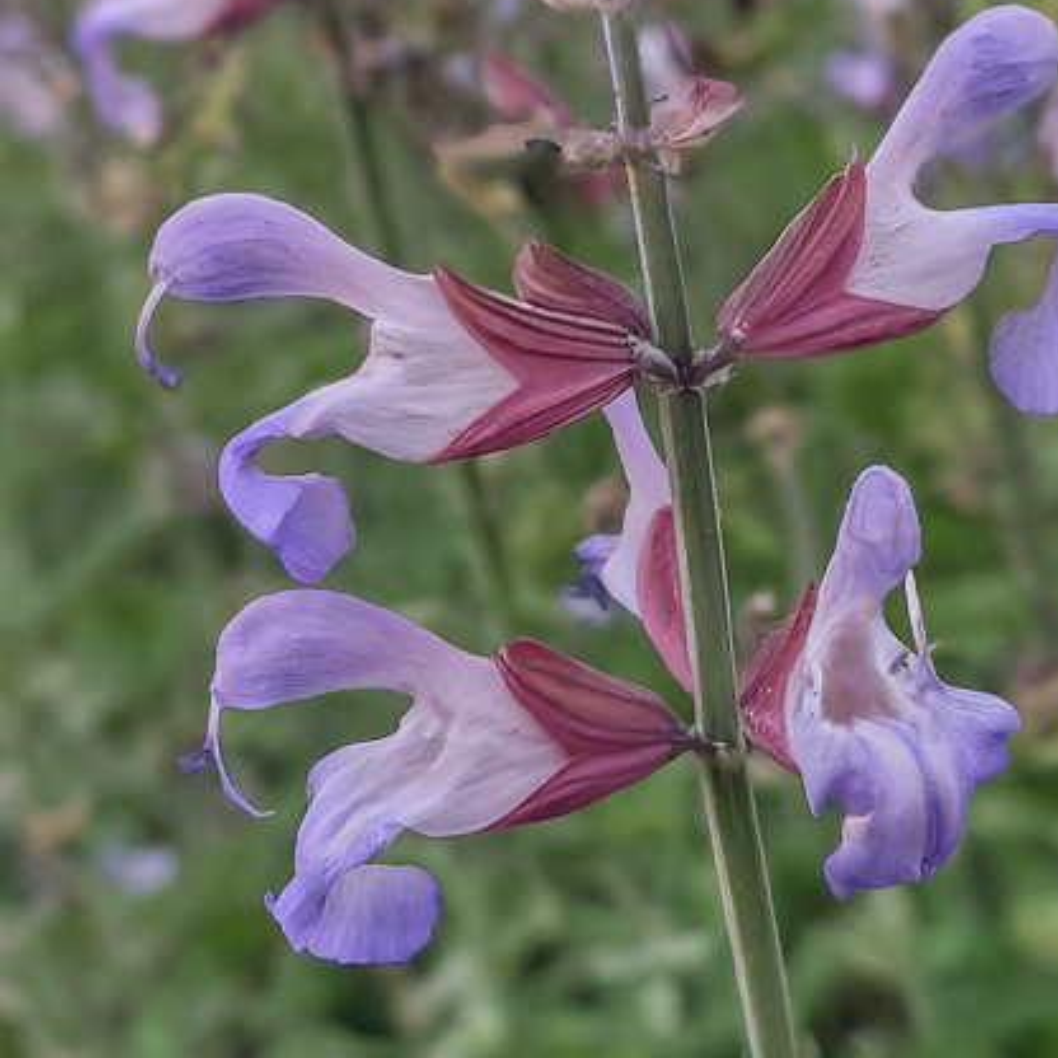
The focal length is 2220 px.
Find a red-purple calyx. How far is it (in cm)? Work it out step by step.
Pixel: (815, 286)
Endpoints: (743, 359), (865, 179)
Span in the image = √((865 - 743)² + (359 - 179)²) = 217 px
Actual span ≈ 1.2 cm
Distance = focal length · actual span / span in the image = 2220 · 1.2 / 217 = 12.3 cm
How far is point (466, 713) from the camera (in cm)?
12.6
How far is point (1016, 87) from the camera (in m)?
0.132
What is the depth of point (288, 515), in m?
0.118
